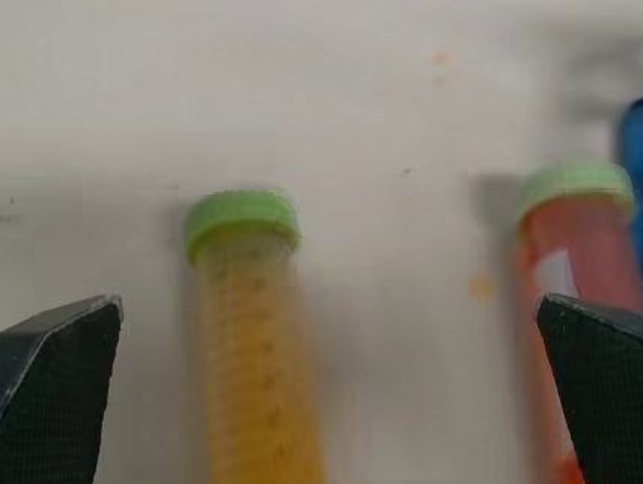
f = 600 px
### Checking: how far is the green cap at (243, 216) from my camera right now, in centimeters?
16.0

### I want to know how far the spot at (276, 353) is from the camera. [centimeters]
14.8

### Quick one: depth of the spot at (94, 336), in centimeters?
8.6

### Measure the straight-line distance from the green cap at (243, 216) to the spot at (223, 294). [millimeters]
22

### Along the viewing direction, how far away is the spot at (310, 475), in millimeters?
137

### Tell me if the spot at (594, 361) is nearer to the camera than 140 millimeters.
yes

